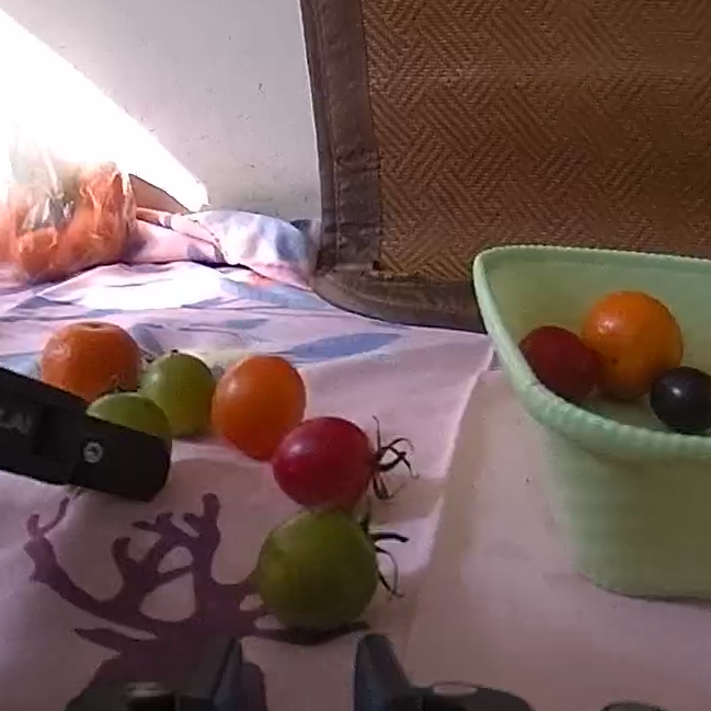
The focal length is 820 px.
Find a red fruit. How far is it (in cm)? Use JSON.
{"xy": [564, 364], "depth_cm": 26.5}
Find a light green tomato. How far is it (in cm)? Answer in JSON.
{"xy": [181, 385], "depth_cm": 26.7}
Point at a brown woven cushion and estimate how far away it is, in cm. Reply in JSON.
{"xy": [626, 3], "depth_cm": 34.9}
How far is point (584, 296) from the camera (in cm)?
29.7
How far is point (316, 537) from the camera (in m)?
0.18
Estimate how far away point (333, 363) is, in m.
0.32
